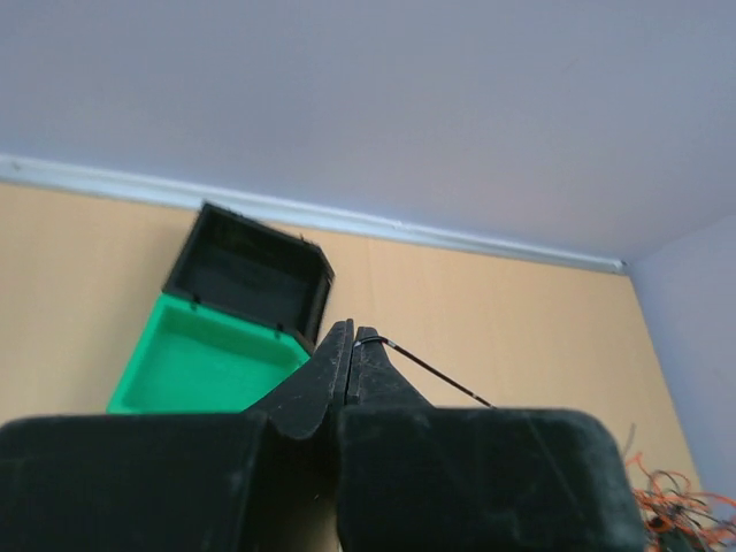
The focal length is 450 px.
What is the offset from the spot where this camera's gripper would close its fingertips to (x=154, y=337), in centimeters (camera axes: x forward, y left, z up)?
(30.0, 21.2, -3.9)

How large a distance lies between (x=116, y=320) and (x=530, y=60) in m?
0.521

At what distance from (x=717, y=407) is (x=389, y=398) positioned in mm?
939

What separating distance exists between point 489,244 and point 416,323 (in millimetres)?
231

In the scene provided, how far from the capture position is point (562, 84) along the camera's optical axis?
48.5 cm

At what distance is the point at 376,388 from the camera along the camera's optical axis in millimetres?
90

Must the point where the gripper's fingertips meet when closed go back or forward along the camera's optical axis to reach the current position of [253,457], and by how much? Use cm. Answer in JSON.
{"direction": "back", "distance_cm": 11.2}

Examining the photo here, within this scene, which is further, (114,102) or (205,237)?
(205,237)

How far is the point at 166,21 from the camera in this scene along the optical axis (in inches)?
14.93

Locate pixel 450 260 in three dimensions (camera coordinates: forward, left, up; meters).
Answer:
(0.739, -0.130, 0.036)

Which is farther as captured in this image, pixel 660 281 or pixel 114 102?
pixel 660 281

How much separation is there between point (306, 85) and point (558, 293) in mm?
584

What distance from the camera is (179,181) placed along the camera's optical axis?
575mm

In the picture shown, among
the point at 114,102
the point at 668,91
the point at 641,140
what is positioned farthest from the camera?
the point at 641,140

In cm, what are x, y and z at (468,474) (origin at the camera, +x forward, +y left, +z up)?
(3.1, -0.7, -1.3)

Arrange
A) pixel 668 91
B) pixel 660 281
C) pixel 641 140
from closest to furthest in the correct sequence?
pixel 668 91 < pixel 641 140 < pixel 660 281

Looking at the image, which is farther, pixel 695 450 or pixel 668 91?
pixel 695 450

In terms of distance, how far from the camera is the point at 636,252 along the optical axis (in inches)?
35.79

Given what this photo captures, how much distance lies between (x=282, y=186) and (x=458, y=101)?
0.253m

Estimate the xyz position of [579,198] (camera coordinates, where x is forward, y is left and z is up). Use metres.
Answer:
(0.701, -0.326, 0.132)

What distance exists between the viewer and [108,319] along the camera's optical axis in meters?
0.494

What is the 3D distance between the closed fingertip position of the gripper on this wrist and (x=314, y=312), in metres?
0.408

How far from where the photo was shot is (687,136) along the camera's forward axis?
586mm

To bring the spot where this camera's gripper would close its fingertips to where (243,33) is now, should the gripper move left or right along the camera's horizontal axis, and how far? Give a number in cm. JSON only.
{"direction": "left", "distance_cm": 10.8}

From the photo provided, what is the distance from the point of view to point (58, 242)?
0.505 metres

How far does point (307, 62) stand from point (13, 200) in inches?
14.67

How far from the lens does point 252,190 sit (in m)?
0.609
